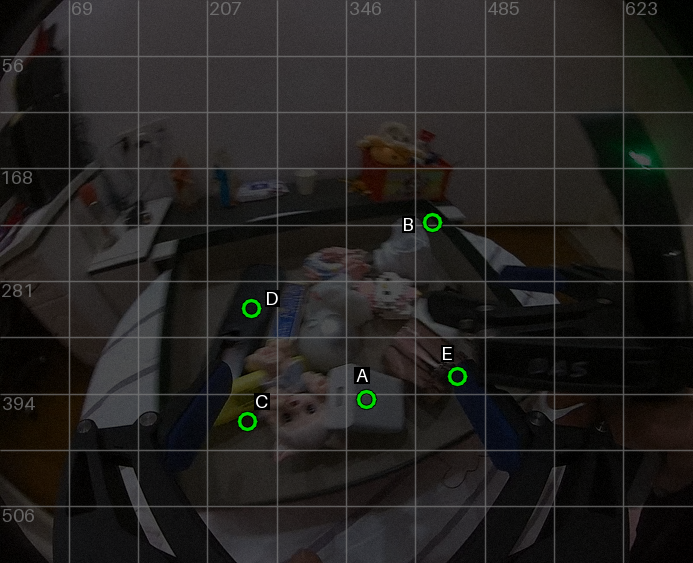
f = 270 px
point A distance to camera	150 millimeters
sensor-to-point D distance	227 millimeters
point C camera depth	173 millimeters
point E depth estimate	103 millimeters
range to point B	290 millimeters
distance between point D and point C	99 millimeters
